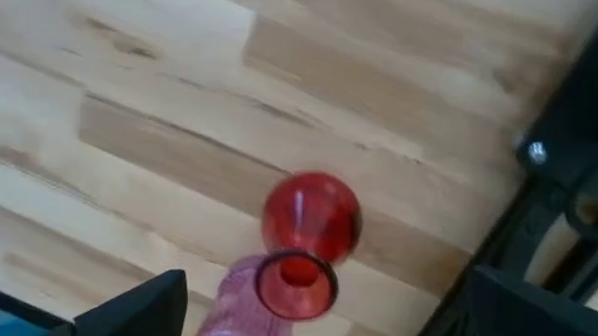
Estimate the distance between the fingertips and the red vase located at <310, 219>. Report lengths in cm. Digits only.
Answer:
14.6
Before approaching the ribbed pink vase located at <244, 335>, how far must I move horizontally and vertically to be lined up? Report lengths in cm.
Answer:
3.9 to the left, 10.3 down
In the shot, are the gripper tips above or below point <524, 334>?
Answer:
Above.
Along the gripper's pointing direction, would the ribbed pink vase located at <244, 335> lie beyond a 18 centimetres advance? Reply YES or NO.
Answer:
NO.
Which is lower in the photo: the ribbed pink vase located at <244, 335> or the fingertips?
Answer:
The ribbed pink vase located at <244, 335>.
